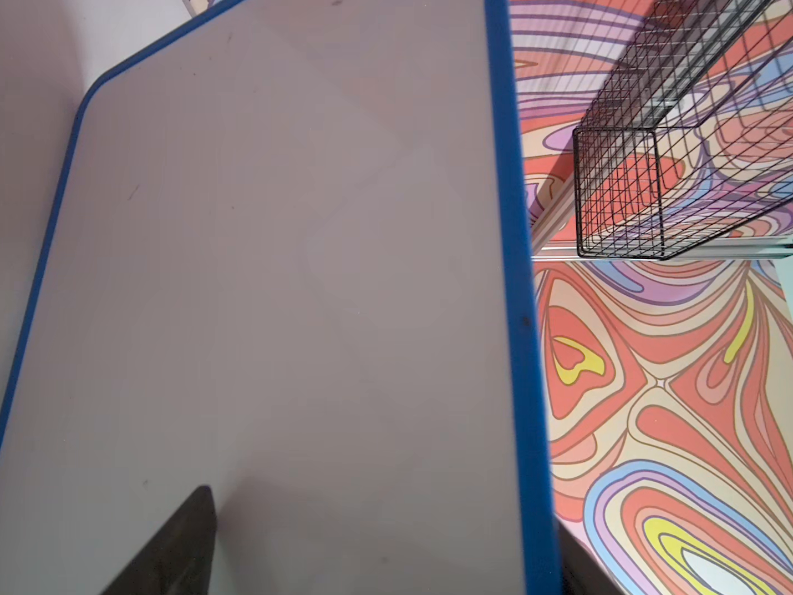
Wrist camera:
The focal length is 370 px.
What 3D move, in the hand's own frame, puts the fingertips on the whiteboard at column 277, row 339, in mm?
left by 18 mm, up by 35 mm, forward by 20 mm
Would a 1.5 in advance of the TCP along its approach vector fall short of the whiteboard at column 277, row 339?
nope
